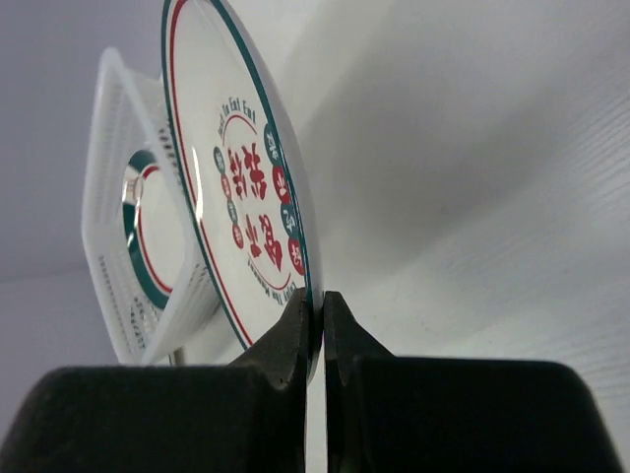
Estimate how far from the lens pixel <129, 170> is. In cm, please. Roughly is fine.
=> About 52cm.
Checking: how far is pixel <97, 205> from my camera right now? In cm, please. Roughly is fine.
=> About 57cm.
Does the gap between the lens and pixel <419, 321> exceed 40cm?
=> No.
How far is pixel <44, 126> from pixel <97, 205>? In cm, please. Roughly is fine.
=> About 13cm.
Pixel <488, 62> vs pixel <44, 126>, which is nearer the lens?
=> Pixel <488, 62>.
